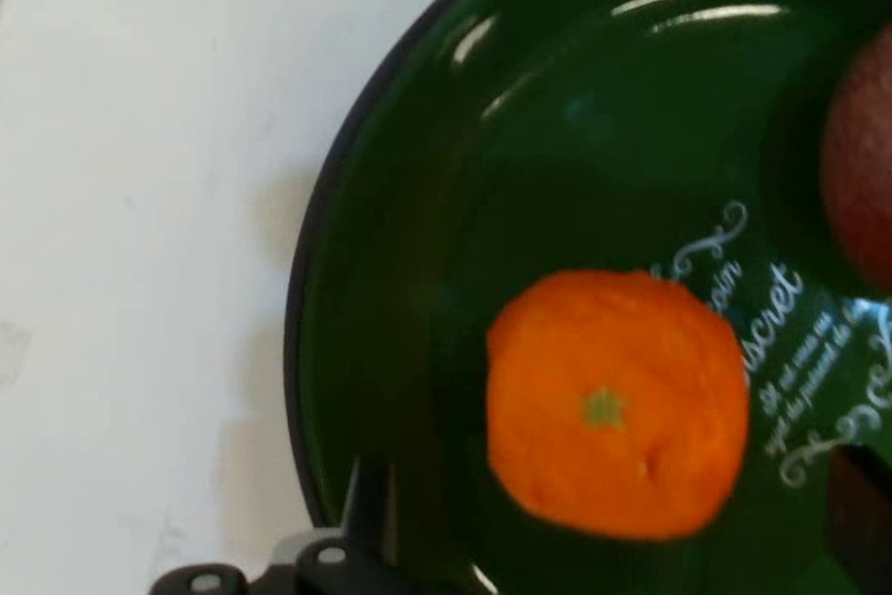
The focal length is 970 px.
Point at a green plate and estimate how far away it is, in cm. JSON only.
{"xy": [606, 103], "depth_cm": 24.3}
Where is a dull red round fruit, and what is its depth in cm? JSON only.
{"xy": [881, 143], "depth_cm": 19.2}
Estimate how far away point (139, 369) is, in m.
0.28
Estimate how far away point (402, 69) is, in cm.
22.5
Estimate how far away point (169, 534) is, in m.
0.28
